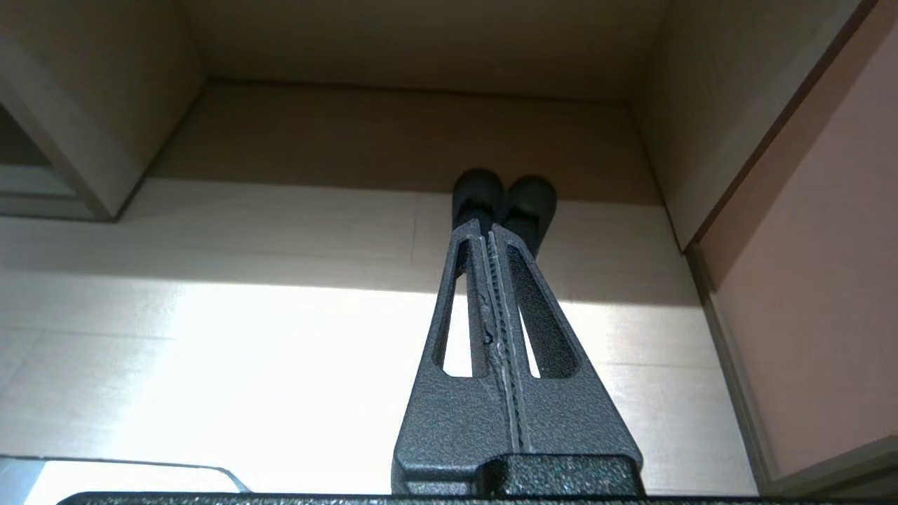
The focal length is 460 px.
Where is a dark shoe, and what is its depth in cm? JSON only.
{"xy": [478, 193], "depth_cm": 93.6}
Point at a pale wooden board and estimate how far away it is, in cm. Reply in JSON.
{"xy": [101, 69], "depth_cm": 84.6}
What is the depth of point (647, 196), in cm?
101.2
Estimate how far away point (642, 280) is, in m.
0.88
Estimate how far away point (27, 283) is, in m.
0.82
